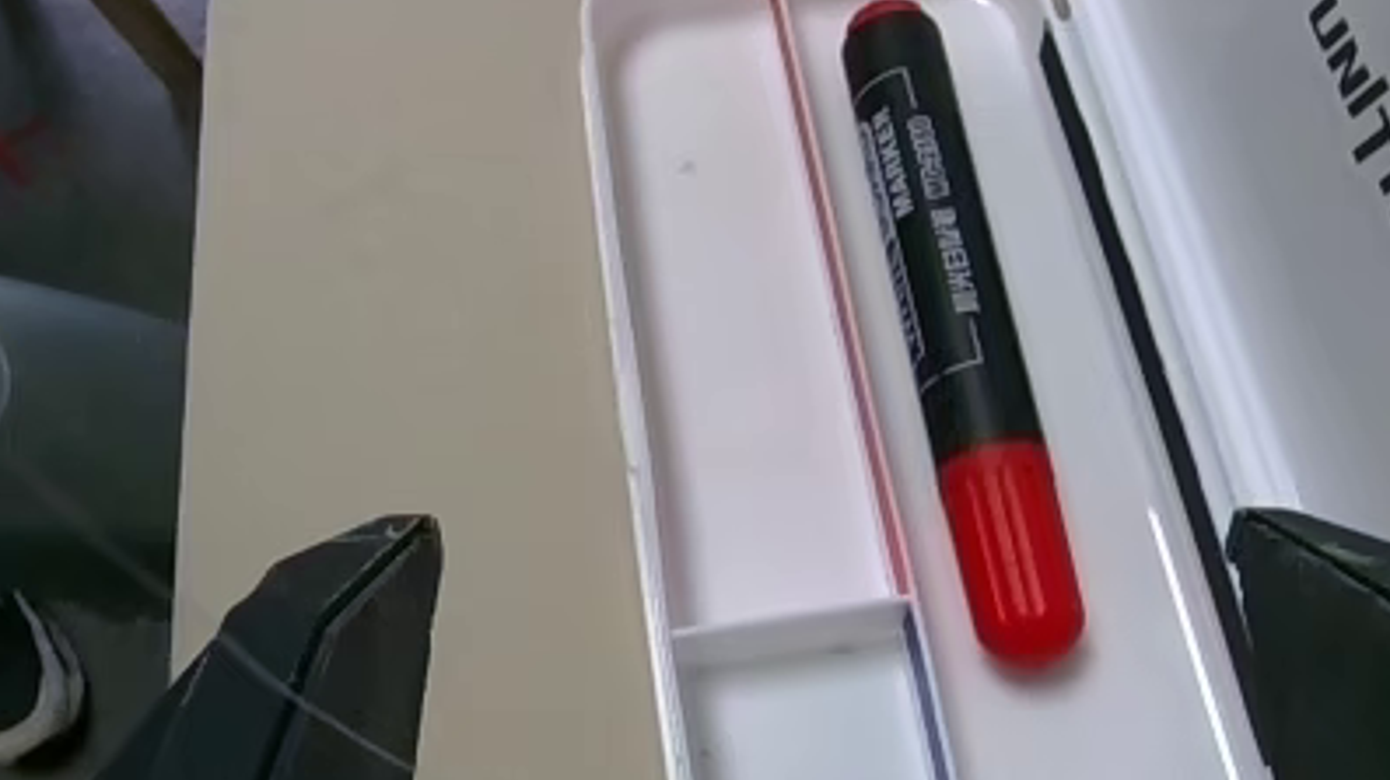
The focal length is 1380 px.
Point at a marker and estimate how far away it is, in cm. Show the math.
Location: (982, 417)
Edge pixels: (909, 345), (1011, 321)
Size in pixels = sqrt((1011 - 909)**2 + (345 - 321)**2) = 105 px
Real size ~ 1.6 cm
Depth = focal length * real size / size in pixels = 1380 * 1.6 / 105 = 21.0 cm
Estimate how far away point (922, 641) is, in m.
0.200
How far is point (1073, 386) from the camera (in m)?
0.223
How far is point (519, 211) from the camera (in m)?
0.251
